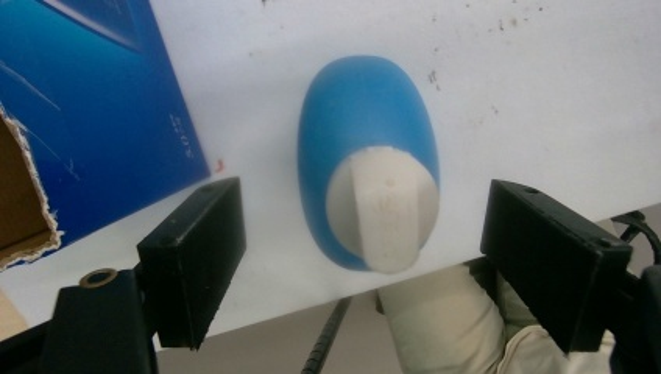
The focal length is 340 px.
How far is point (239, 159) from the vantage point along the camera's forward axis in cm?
28.2

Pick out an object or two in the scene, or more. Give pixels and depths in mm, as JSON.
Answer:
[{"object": "blue bottle", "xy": [367, 195], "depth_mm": 90}]

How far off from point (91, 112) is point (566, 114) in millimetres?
333

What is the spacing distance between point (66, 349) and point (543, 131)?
326 millimetres

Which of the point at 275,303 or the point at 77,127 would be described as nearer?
the point at 77,127

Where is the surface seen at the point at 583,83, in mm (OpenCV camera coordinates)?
(208, -85, 275)

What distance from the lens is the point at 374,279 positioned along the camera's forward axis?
1.004 ft

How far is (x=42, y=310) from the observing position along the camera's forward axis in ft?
1.002

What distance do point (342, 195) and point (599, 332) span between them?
0.065 m

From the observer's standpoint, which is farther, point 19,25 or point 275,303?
point 275,303

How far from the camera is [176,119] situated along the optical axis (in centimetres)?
24.6

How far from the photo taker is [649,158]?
0.288 metres

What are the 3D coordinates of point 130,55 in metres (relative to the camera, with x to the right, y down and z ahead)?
(-0.122, -0.080, 0.204)

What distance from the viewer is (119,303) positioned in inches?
2.38

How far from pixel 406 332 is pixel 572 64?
0.358 m

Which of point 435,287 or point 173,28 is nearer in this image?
point 173,28

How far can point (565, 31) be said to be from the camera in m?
0.267

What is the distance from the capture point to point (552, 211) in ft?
0.266
